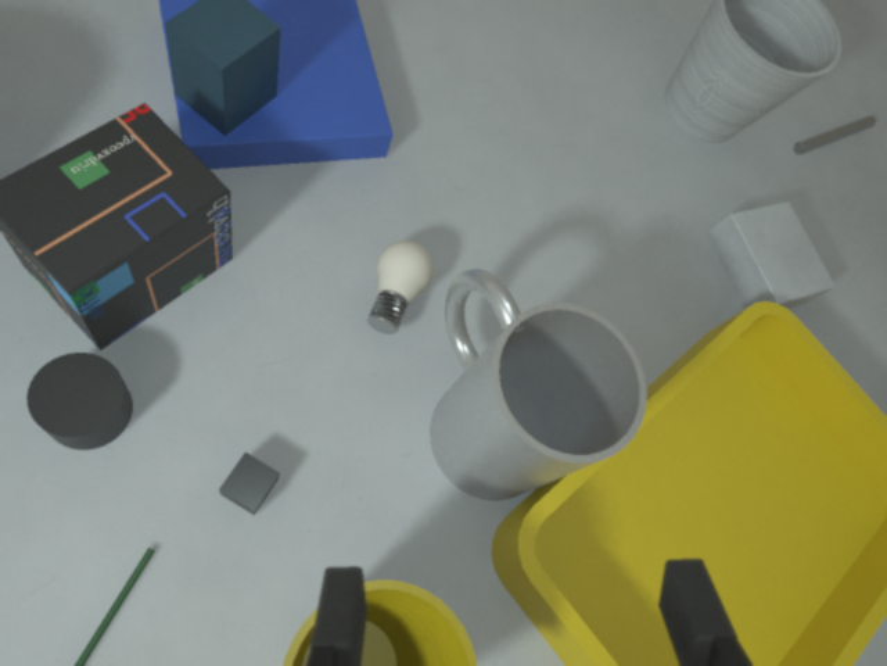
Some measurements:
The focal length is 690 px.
Aligning the claw with the box at pixel (309, 97) in the tool frame takes 0.083 m left and 0.035 m up.
Aligning the claw with the box at pixel (118, 222) in the tool frame takes 0.142 m left and 0.005 m up.
Aligning the claw with the block at pixel (223, 60) in the tool frame takes 0.110 m left and 0.060 m up.
To be level with the cap, the gripper must still advance 0.159 m.
Measured along the approach axis, the fingertips are short of the box at pixel (309, 97) by 0.309 m.
